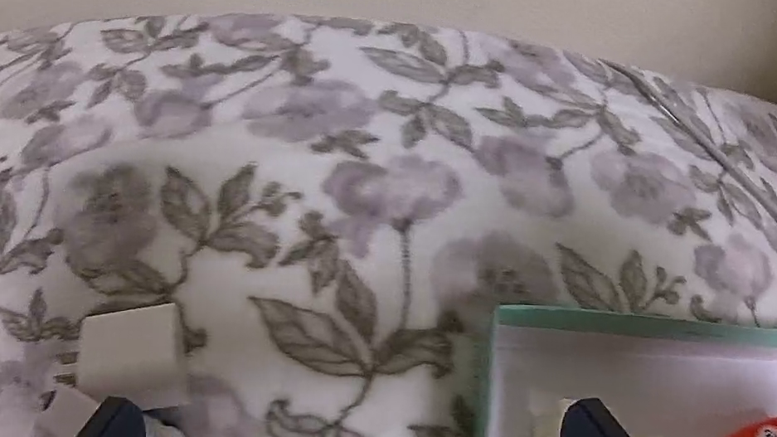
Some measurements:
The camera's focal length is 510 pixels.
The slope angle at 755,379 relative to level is 2 deg.
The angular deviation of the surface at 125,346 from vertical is 72 deg.
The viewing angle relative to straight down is 36 deg.
